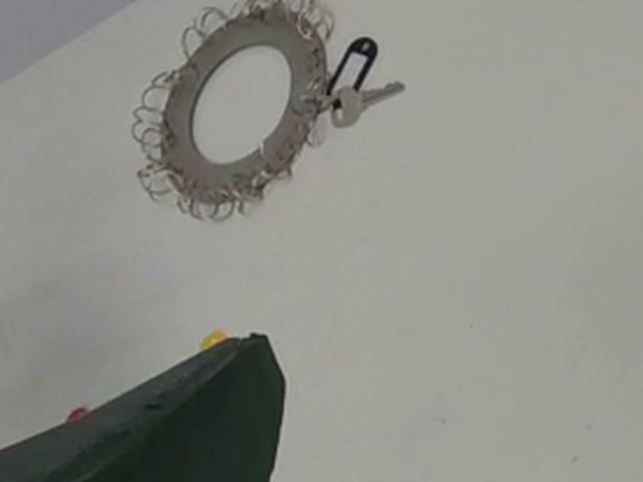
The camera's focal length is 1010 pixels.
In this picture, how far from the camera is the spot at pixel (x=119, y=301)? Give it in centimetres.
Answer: 71.0 centimetres
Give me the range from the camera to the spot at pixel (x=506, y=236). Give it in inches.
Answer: 20.8 inches
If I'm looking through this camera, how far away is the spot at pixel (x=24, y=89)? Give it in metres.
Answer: 0.875 metres
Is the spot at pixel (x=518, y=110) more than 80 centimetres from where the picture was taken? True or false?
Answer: false
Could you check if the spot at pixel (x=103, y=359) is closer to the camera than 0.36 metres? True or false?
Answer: false
